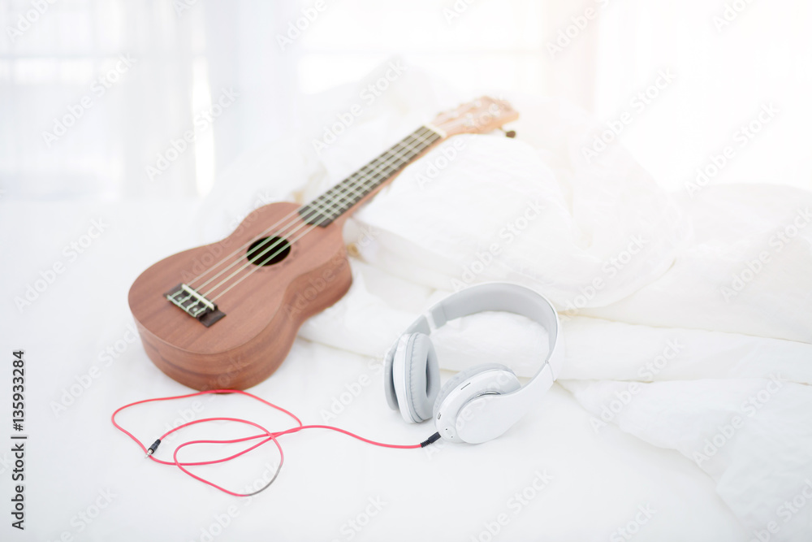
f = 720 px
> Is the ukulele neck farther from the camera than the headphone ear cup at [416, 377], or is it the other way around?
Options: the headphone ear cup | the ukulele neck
the ukulele neck
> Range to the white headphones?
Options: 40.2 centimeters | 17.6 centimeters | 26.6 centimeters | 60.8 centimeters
60.8 centimeters
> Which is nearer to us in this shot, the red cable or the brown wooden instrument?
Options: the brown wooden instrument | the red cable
the red cable
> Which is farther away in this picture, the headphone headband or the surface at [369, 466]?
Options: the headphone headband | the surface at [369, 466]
the headphone headband
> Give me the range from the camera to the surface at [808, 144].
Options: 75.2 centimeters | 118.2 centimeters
118.2 centimeters
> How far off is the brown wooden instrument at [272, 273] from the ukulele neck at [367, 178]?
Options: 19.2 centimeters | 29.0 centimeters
19.2 centimeters
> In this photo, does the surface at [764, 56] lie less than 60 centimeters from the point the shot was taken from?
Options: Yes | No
No
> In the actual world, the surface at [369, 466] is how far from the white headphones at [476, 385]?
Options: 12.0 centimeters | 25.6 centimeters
12.0 centimeters
